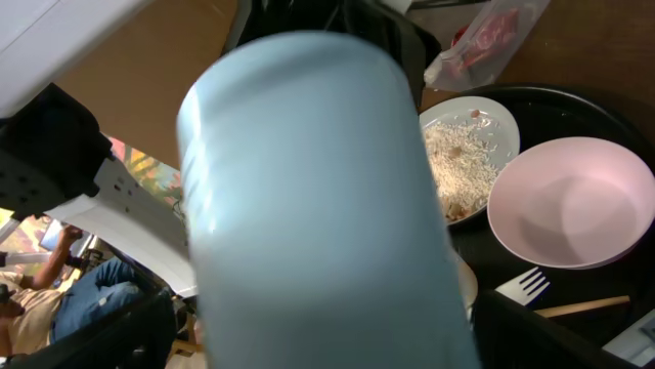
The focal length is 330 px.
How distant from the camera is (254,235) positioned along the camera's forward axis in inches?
2.63

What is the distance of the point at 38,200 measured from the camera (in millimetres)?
276

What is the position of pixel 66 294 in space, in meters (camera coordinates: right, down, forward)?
(-1.333, 0.571, 1.695)

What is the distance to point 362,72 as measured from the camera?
0.261ft

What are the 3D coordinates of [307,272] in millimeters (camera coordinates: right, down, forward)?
(-4, 19, 70)

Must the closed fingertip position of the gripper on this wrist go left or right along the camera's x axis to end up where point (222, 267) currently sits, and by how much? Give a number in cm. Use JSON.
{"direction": "left", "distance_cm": 2.2}

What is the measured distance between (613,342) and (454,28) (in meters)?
0.52

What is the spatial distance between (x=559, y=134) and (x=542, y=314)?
0.19m

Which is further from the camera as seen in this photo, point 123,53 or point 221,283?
point 123,53

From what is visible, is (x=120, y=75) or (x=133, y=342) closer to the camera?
(x=133, y=342)

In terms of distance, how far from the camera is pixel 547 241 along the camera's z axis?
31.5 centimetres

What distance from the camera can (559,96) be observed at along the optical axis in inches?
14.08

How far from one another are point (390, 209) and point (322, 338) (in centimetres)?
3.1

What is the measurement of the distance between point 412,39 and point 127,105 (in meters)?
0.82

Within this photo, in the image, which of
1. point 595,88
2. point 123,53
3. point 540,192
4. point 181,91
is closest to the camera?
point 540,192

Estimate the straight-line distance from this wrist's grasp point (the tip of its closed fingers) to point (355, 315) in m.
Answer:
0.03

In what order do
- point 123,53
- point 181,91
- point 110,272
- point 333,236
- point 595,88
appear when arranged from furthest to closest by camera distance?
1. point 110,272
2. point 181,91
3. point 123,53
4. point 595,88
5. point 333,236

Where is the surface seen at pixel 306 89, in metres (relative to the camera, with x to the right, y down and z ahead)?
(-0.004, -0.021, 0.074)

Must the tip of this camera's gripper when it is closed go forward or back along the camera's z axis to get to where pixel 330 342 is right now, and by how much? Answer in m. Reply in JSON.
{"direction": "back", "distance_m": 0.025}

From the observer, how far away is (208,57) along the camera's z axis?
0.78 m

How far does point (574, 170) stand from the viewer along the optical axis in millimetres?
314

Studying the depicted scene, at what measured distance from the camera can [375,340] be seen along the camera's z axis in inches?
2.74

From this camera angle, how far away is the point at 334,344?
0.228ft

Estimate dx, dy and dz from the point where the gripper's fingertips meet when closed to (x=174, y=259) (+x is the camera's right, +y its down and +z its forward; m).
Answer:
(-0.173, 0.053, 0.288)

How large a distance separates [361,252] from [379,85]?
0.04 m

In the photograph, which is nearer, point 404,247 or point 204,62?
point 404,247

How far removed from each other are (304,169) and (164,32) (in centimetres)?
81.1
